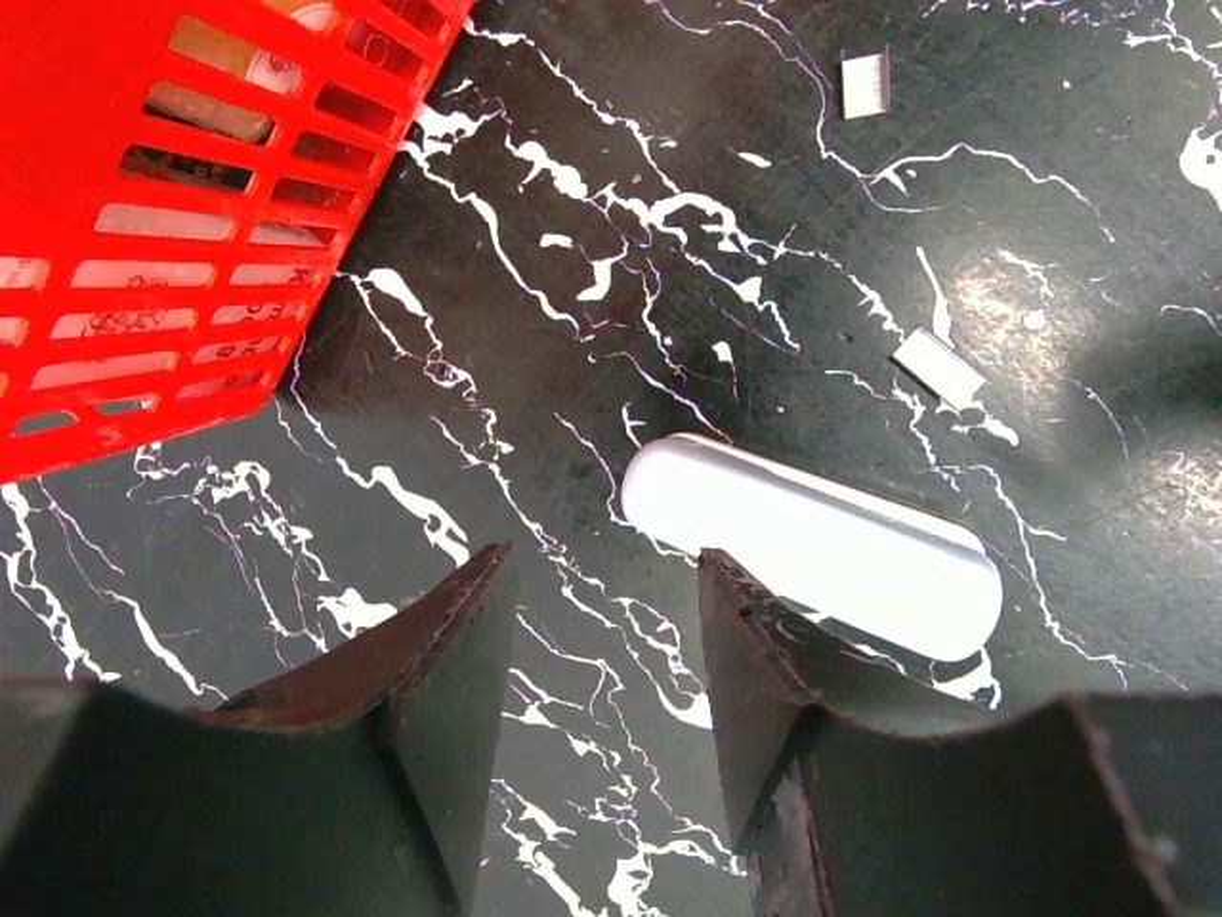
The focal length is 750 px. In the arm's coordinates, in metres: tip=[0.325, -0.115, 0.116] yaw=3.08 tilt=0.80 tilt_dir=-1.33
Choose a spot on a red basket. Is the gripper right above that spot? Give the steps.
Red basket: at (172, 247)
Where the gripper would land: (673, 511)
Error right in the picture: about -0.122 m
Error up in the picture: about 0.070 m
Picture right, in the arm's axes = (cos(yaw), sin(yaw)) = (cos(3.08), sin(3.08)) = (-0.998, 0.062)
Picture up, in the arm's axes = (-sin(yaw), cos(yaw)) = (-0.062, -0.998)
Move = error right * picture right + error up * picture up = -0.122 * (-0.998, 0.062) + 0.070 * (-0.062, -0.998) = (0.117, -0.077) m
Target = tip + move = (0.325, -0.115) + (0.117, -0.077) = (0.442, -0.192) m
Distance to move = sqrt(0.117^2 + (-0.077)^2) = 0.140 m
Lined up (within 0.02 m)? 0.140 >= 0.02, so no
